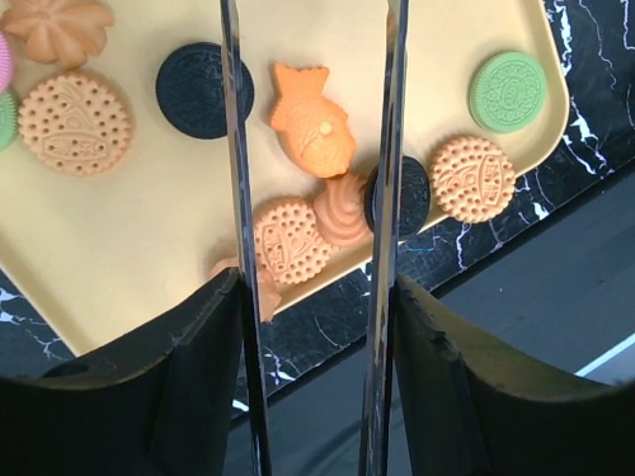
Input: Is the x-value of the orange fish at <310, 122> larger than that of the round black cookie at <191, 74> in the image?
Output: yes
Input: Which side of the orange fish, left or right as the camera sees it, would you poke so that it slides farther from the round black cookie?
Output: left
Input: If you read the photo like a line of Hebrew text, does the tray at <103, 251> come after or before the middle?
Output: after
